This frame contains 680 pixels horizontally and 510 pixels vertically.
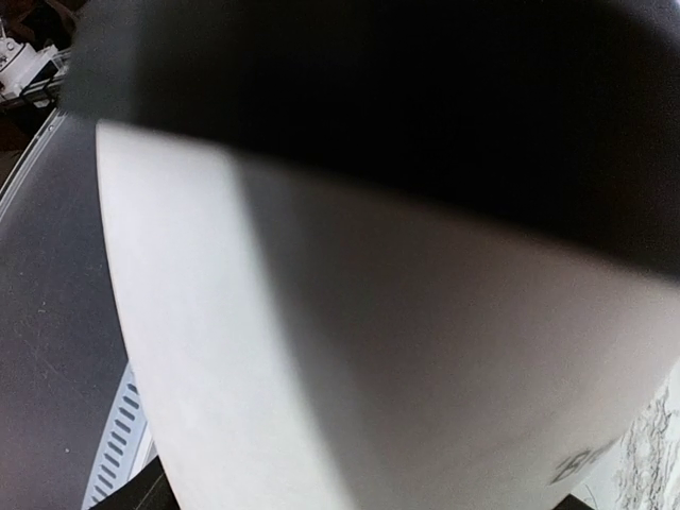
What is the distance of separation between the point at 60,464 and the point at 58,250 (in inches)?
8.66

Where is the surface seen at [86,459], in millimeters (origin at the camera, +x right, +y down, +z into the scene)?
(-199, 168, 219)

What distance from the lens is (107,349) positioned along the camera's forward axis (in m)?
0.258

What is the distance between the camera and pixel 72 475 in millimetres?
213

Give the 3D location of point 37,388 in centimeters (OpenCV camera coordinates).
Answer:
(-28.0, 12.9, 25.4)

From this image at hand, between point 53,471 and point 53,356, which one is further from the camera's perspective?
point 53,356

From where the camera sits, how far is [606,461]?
0.157m

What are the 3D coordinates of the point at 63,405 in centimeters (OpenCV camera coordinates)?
(-23.6, 13.4, 24.3)

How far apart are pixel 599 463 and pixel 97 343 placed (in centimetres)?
38.4

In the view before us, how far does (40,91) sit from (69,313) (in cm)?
54.0

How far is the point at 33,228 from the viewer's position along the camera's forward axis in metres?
0.349

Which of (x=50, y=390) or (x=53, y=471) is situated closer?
(x=53, y=471)

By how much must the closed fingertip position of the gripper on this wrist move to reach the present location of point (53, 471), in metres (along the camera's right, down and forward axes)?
(-0.245, 0.140, 0.123)

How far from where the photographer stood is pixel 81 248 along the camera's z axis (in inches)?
12.33

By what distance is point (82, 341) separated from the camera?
10.47 inches

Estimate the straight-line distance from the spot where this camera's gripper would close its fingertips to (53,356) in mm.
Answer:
316

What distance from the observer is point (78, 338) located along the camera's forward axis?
26.8 cm

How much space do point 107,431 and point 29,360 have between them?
13.8 centimetres

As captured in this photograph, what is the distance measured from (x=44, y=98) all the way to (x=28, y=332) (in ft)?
1.696

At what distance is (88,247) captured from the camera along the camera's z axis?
31.1 cm

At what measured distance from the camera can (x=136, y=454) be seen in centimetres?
21.6

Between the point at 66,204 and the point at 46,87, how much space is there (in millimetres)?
374
